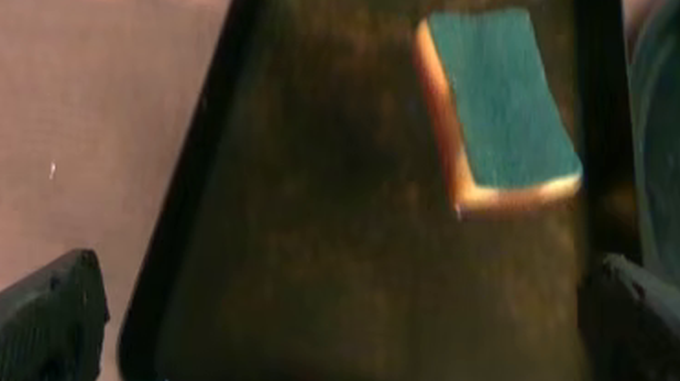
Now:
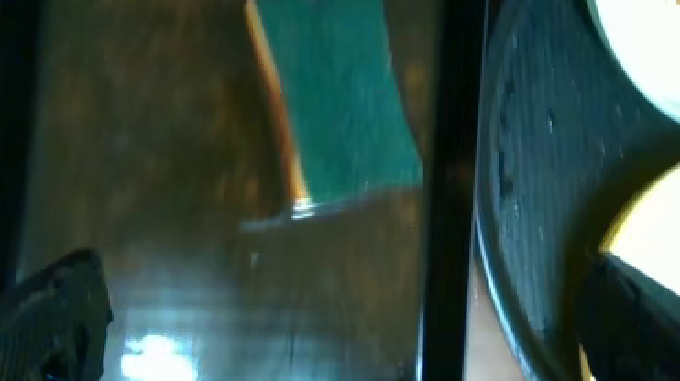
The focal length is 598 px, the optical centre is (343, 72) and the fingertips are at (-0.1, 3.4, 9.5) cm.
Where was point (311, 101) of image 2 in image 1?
[475, 98]
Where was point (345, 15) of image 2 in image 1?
[503, 39]
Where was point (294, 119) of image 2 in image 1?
[460, 113]
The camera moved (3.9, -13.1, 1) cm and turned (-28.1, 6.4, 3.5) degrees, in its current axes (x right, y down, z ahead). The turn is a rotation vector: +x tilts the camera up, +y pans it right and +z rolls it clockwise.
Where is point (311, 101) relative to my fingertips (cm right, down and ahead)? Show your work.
Match in image 1: (475, 98)
Lens distortion: small
With the camera's turn undone = (475, 98) rotated by (28.1, -6.4, -3.5) degrees = (407, -219)
Shift in y = -219 − 101 = -320 px
Pixels from centre = -219 − 72 = -291 px
Depth = (focal length × move down − pixels from centre × move ahead) / shift = (598 × (-13.1) − (-291) × 1) / (-320) = (-7833.8 − (-291)) / (-320) = -7542.8 / (-320) = 23.6 cm
Right of the camera = (x − centre x) × depth / focal length = (311 − 343) × 23.6 / 598 = -1.3 cm
Down from the camera = (y − centre y) × depth / focal length = (101 − 72) × 23.6 / 598 = 1.1 cm
From the fingertips = (right, down, depth) − fingertips = (-1.3, 1.1, 23.6) − (-0.1, 3.4, 9.5) = (-1.2, -2.3, 14.1) cm
Is that point where the fingertips would close? no
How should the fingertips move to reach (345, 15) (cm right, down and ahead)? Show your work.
Match in image 1: (503, 39)
Lens distortion: small
With the camera's turn undone = (503, 39) rotated by (28.1, -6.4, -3.5) degrees = (440, -296)
Shift in y = -296 − 15 = -311 px
Pixels from centre = -296 − 72 = -368 px
Depth = (focal length × move down − pixels from centre × move ahead) / shift = (598 × (-13.1) − (-368) × 1) / (-311) = (-7833.8 − (-368)) / (-311) = -7465.8 / (-311) = 24.0 cm
Right of the camera = (x − centre x) × depth / focal length = (345 − 343) × 24.0 / 598 = 0.1 cm
Down from the camera = (y − centre y) × depth / focal length = (15 − 72) × 24.0 / 598 = -2.3 cm
From the fingertips = (right, down, depth) − fingertips = (0.1, -2.3, 24.0) − (-0.1, 3.4, 9.5) = (0.2, -5.7, 14.5) cm
Is that point where the fingertips would close? no
